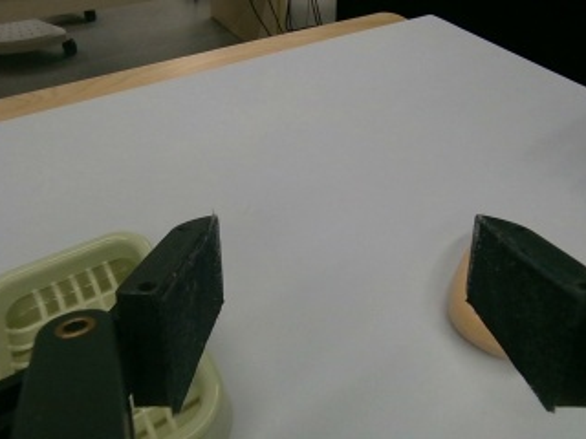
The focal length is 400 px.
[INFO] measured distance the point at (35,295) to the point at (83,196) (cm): 9.8
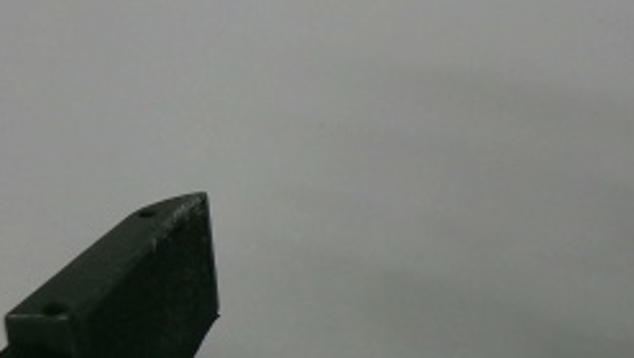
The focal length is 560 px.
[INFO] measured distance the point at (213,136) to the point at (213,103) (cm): 1.3
